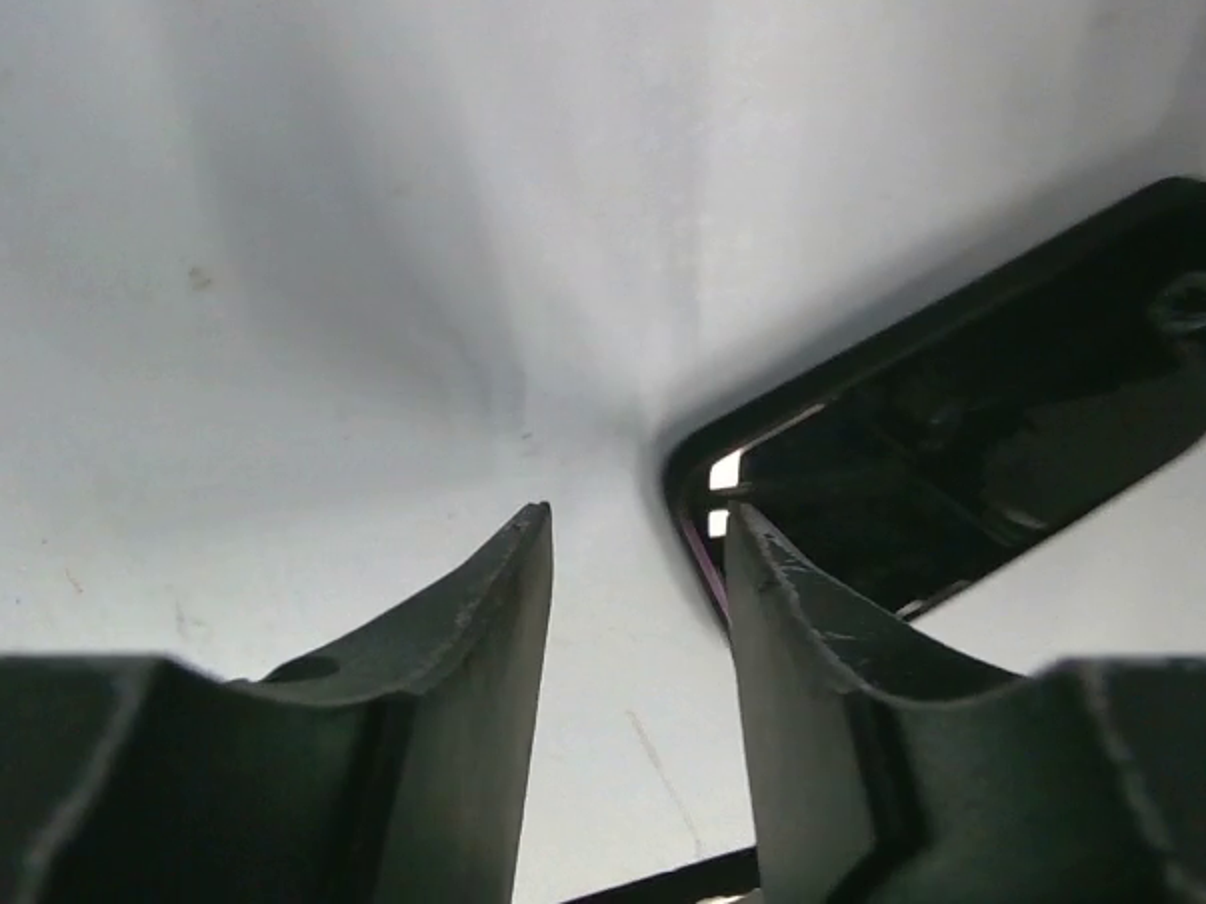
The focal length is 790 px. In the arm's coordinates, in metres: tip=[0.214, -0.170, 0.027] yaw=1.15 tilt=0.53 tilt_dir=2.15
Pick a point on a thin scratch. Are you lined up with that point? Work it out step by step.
Thin scratch: at (651, 753)
Spot straight below the gripper: (606, 470)
Error right in the image ≈ 0.011 m
Error up in the image ≈ -0.087 m
Image right, in the arm's axes = (cos(yaw), sin(yaw)) = (cos(1.15), sin(1.15)) = (0.408, 0.913)
Image up, in the arm's axes = (-sin(yaw), cos(yaw)) = (-0.913, 0.408)
Move = error right × image right + error up × image up = 0.011 × (0.408, 0.913) + (-0.087) × (-0.913, 0.408) = (0.084, -0.025) m
New position = tip + move = (0.214, -0.170) + (0.084, -0.025) = (0.298, -0.195) m
Length of the move = √(0.084² + (-0.025)²) = 0.088 m
Lined up (within 0.02 m)? 0.088 ≥ 0.02, so no
